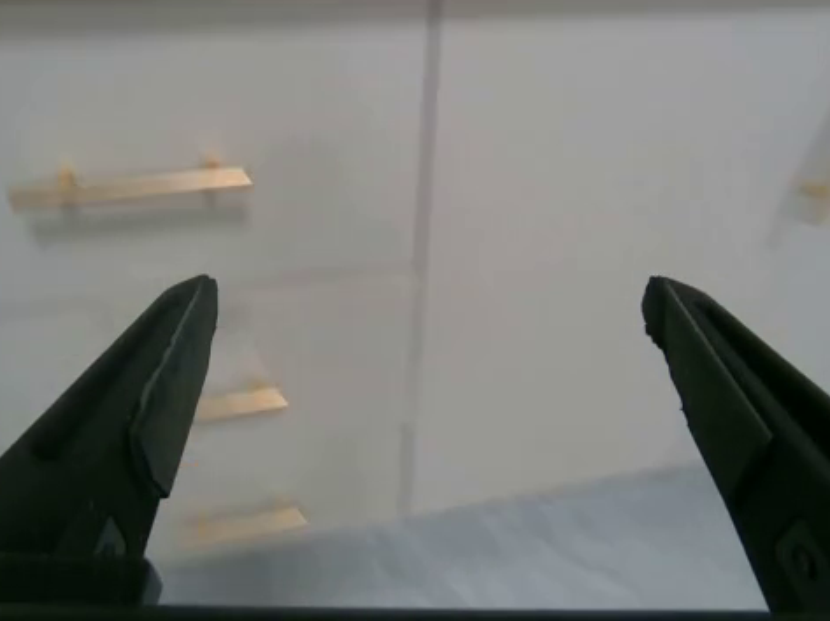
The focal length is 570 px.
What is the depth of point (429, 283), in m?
0.552
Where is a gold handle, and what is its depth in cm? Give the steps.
Position in the image: (209, 179)
Edges: (9, 191), (248, 175)
Apparent span = √((248 − 9)² + (191 − 175)²) = 240 px
True span ≈ 16.6 cm
Distance = focal length × true span / apparent span = 570 × 16.6 / 240 = 39.4 cm
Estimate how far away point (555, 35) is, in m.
0.415
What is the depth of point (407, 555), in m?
0.917
